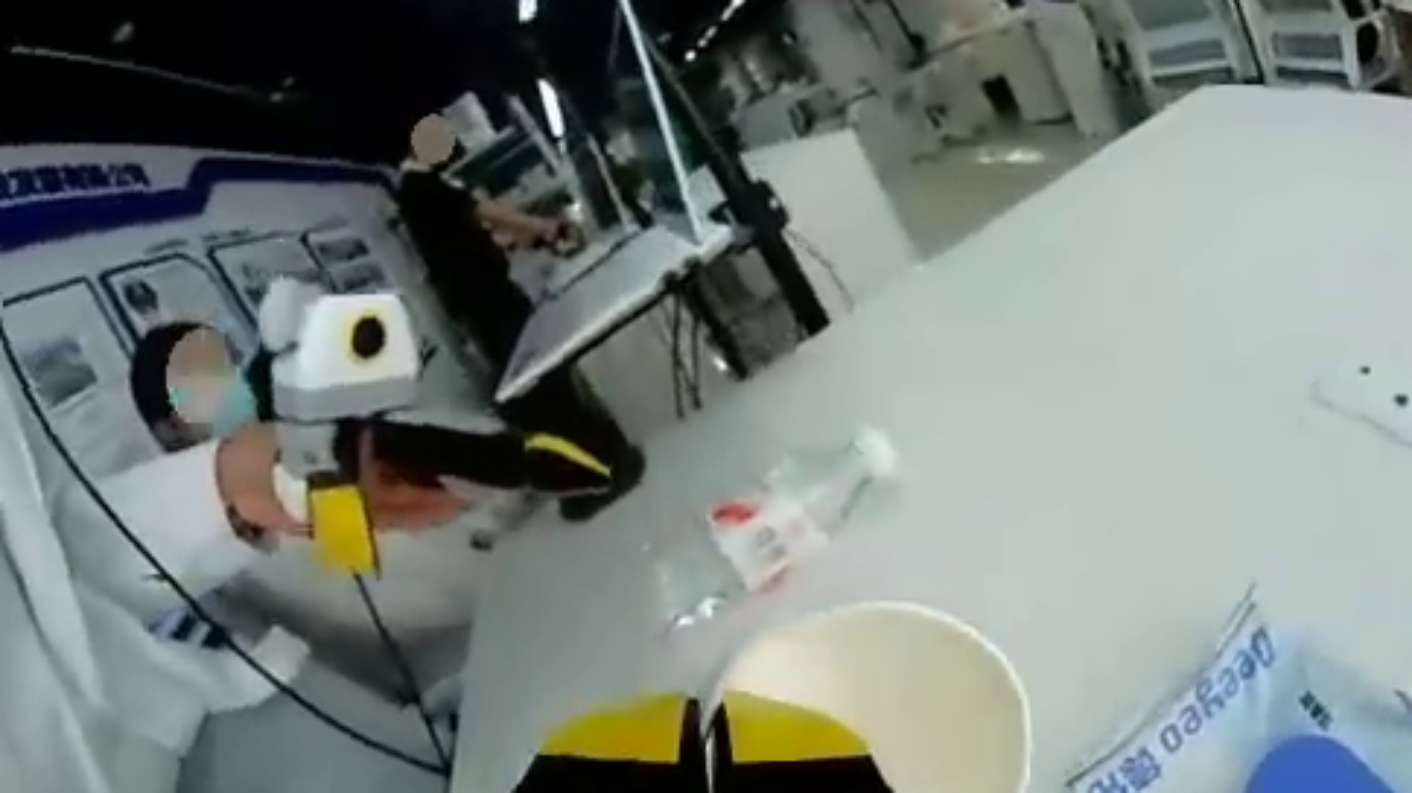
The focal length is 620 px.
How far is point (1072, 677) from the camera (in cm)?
20.3
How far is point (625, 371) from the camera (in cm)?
198.5
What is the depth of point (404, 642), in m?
0.72
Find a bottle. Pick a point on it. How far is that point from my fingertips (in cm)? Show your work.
Where the fingertips would meet: pixel (741, 666), depth ≈ 12.8 cm
Bottle: pixel (745, 549), depth ≈ 34.1 cm
Ahead = object depth − fingertip depth = 34.1 − 12.8 = 21.3 cm
Right of the fingertips ≈ 2.0 cm
Down from the fingertips ≈ 2.1 cm
Distance = √(ahead² + right² + down²) = √(21.3² + 2.0² + 2.1²) = 21.5 cm
